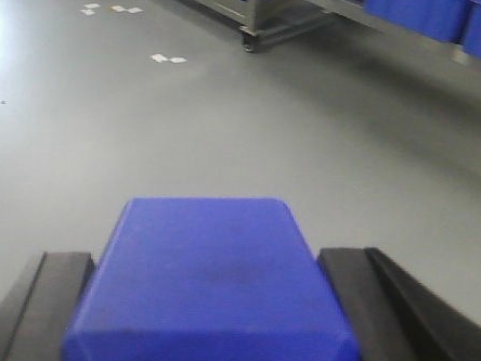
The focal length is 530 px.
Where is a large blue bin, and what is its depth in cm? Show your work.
Pixel: (209, 316)
Edge pixels: (77, 308), (339, 308)
Apparent span = 339 − 77 = 262 px
Physical span ≈ 4.6 cm
Depth = focal length × physical span ÷ apparent span = 530 × 4.6 ÷ 262 = 9.3 cm
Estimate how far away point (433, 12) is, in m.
1.650
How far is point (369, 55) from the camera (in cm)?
243.1
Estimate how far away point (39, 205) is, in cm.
155.7
